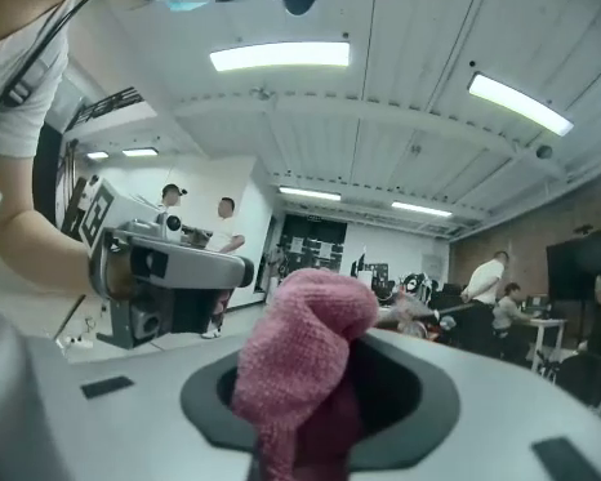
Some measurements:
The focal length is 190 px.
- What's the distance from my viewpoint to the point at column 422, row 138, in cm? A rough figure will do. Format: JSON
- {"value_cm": 214}
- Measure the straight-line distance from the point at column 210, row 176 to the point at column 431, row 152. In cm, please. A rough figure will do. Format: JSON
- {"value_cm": 396}
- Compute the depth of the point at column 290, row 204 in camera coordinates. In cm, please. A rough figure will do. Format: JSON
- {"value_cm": 526}
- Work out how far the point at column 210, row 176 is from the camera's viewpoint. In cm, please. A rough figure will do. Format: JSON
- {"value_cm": 368}
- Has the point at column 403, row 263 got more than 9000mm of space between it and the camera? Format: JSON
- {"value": false}
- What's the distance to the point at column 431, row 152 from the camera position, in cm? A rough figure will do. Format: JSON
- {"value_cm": 232}
